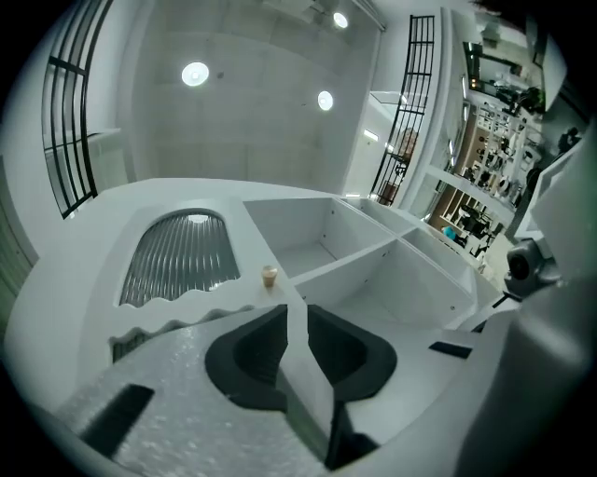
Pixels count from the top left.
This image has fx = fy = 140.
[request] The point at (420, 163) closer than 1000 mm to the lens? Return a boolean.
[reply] false
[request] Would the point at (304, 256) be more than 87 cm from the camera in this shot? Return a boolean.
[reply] false
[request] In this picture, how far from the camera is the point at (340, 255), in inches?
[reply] Maybe 24.5 in.
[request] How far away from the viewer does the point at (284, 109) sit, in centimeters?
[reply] About 318.5 cm from the camera.
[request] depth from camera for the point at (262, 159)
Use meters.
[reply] Roughly 3.820 m from the viewpoint.
